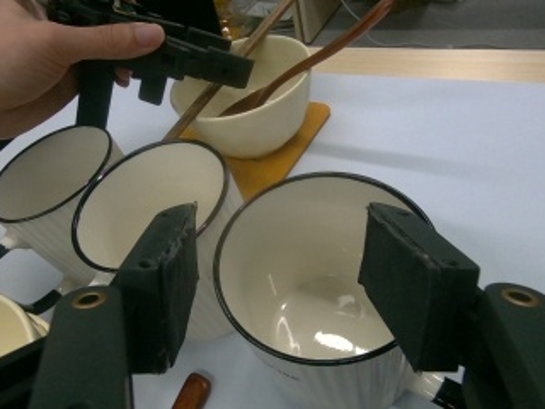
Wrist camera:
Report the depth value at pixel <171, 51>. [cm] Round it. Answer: 24 centimetres
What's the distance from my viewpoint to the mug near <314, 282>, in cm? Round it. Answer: 23 centimetres
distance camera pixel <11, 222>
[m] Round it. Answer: 0.20 metres
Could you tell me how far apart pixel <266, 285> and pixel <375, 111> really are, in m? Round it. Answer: 0.21 metres
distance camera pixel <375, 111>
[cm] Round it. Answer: 34 centimetres
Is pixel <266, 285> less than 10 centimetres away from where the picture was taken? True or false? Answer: false
